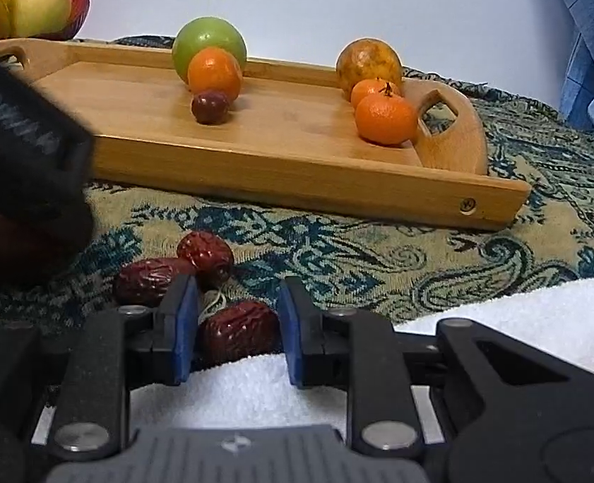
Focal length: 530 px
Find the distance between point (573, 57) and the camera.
73.3 centimeters.
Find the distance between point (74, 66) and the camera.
44.5 centimeters.
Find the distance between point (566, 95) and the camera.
75.7 centimeters.
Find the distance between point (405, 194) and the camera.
24.8 centimeters.
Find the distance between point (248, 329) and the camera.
13.8 centimeters.
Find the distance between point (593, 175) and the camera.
37.3 centimeters.
